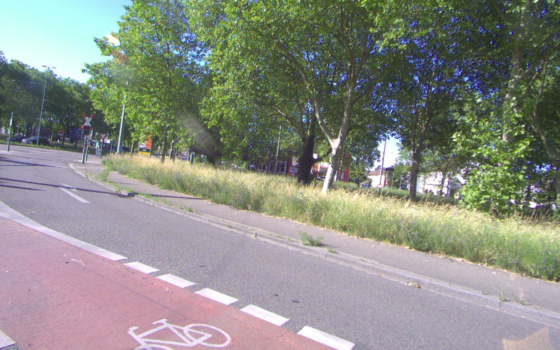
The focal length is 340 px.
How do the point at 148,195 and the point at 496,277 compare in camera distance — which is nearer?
the point at 496,277

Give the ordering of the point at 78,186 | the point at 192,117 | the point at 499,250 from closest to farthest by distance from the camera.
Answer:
1. the point at 499,250
2. the point at 78,186
3. the point at 192,117

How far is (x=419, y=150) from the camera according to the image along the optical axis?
95.3ft

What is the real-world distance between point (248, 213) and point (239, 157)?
17.3m

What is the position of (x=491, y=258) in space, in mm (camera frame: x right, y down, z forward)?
(4676, 1779, 7587)

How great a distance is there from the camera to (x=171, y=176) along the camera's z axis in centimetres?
1644

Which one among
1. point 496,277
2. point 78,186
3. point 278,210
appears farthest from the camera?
point 78,186

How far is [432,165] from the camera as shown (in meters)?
54.1

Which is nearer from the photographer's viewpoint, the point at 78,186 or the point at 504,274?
the point at 504,274

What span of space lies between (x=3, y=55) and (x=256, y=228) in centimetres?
8700

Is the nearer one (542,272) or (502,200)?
(542,272)

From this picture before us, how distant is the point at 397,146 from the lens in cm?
5087

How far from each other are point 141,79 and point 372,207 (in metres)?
21.5

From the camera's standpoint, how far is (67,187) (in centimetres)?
1265

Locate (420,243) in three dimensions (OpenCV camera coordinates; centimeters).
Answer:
(335, 158, 818)

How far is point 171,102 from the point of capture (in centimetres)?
2482

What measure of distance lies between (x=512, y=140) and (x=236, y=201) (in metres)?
9.83

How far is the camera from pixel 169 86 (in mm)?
26850

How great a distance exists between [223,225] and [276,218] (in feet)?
7.13

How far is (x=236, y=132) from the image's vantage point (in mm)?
29928

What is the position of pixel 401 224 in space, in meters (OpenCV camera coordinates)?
(3.26, 1.30, 9.18)

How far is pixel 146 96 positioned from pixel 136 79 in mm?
2199

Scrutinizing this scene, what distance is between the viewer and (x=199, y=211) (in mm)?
10165
